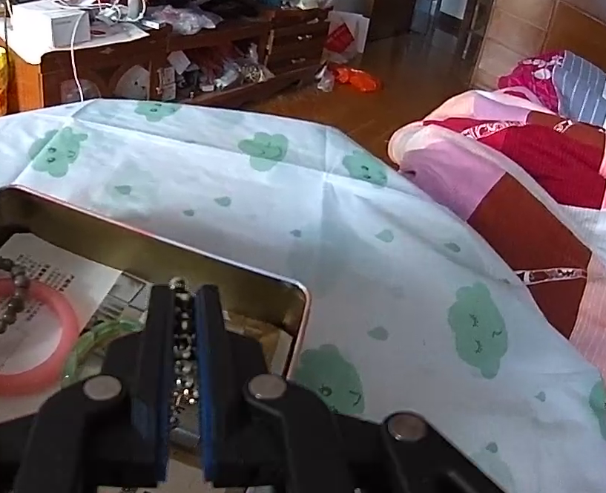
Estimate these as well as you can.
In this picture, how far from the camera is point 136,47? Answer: about 115.7 cm
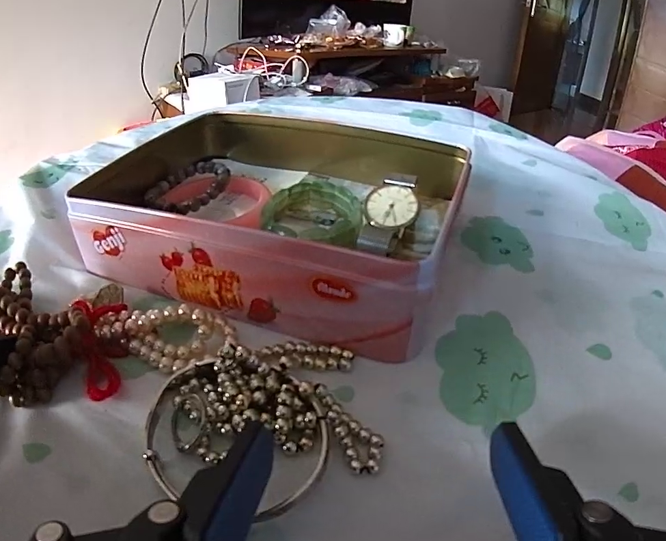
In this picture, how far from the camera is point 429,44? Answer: about 166.1 cm
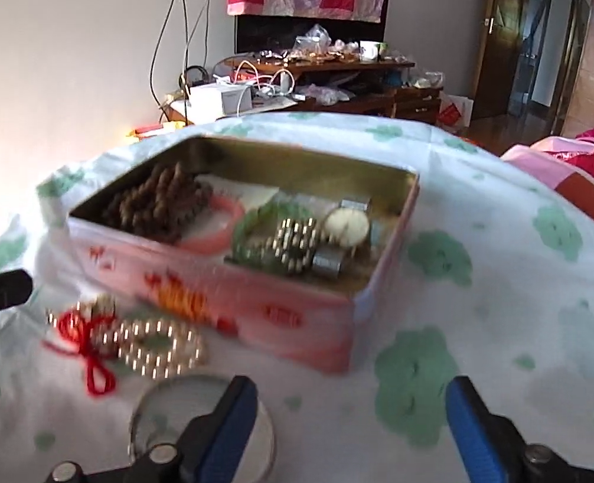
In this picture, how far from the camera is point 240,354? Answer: about 16.8 cm
